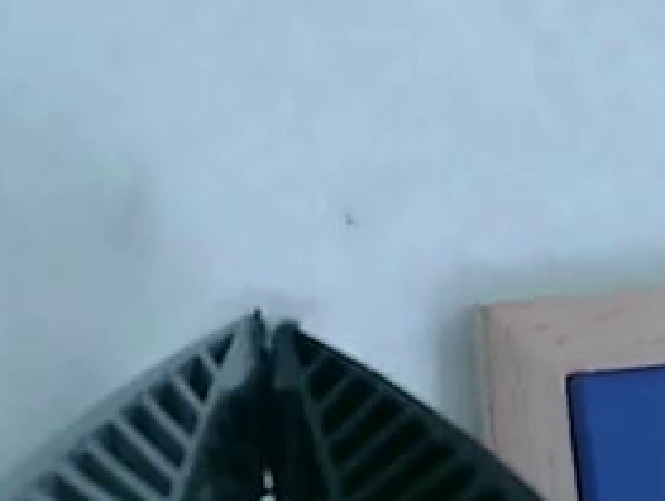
**Question:** From this vantage point, how far off is the spot at pixel <362, 226>?
**Answer:** 15.7 centimeters.

**Question:** What depth does the camera see the spot at pixel <238, 160> at?
**Answer:** 15.7 centimeters.

**Question:** What's the spatial distance between the spot at pixel <489, 26> and the spot at pixel <362, 226>?
**Answer:** 3.3 centimeters.

**Question:** Measure the spot at pixel <458, 193> to the spot at pixel <560, 370>, straight line.
**Answer:** 2.7 centimeters.

